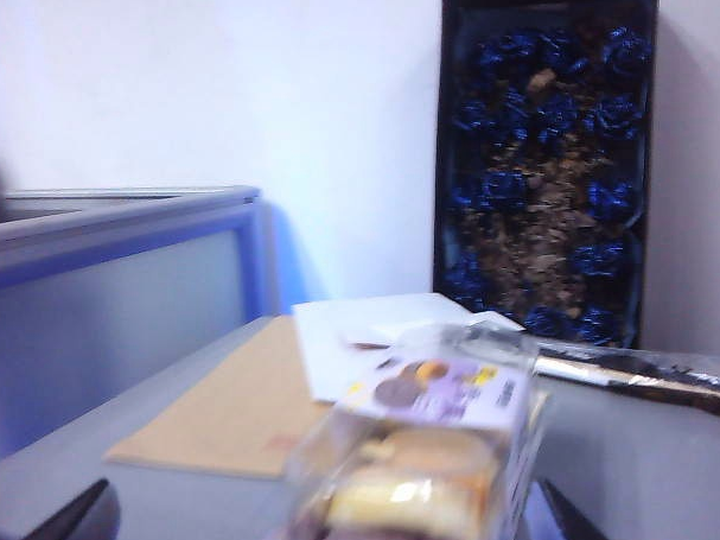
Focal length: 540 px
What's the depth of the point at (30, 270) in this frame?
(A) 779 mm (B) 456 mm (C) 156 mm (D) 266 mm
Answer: (B) 456 mm
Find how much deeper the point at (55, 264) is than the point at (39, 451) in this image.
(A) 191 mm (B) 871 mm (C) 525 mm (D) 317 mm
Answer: (A) 191 mm
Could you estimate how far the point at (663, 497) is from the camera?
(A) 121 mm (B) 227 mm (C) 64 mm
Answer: (B) 227 mm
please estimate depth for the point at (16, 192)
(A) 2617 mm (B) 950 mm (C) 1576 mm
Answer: (B) 950 mm
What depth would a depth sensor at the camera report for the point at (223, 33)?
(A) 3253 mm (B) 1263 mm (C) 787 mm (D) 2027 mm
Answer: (C) 787 mm
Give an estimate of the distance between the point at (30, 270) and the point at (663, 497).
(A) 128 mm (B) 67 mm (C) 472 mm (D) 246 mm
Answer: (C) 472 mm
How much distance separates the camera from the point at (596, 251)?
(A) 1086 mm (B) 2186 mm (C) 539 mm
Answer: (C) 539 mm
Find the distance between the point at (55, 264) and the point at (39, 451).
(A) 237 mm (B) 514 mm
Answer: (A) 237 mm
